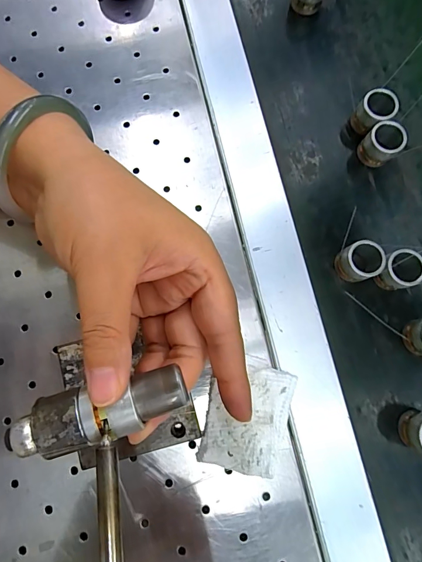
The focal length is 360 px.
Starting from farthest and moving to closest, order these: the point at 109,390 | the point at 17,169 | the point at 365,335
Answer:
1. the point at 365,335
2. the point at 17,169
3. the point at 109,390

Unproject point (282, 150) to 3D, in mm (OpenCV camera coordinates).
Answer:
(54, -102, 284)

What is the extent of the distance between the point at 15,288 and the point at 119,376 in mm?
151

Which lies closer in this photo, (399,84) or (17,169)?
(17,169)

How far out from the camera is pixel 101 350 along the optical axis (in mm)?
142

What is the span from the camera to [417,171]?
28.9 cm

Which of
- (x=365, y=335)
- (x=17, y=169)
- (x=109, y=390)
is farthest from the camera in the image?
(x=365, y=335)

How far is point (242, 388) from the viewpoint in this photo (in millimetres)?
177

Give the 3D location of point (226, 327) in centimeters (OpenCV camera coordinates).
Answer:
(0.7, 2.2, 17.3)

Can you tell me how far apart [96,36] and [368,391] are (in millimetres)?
343

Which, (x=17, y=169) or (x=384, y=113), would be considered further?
(x=384, y=113)

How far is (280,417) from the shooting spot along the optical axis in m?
0.238

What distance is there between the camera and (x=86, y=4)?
0.942 ft

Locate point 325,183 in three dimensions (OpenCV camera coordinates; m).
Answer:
(0.086, -0.075, 0.284)

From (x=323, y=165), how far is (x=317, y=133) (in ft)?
0.088

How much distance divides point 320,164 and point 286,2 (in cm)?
14.7

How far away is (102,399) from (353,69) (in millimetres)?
314

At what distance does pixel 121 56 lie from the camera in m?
0.282

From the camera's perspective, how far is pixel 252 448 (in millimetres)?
235

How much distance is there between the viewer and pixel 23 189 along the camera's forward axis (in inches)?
7.06

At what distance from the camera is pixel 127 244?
0.501ft

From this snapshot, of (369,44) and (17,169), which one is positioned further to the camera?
(369,44)

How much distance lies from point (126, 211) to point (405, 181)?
231 millimetres
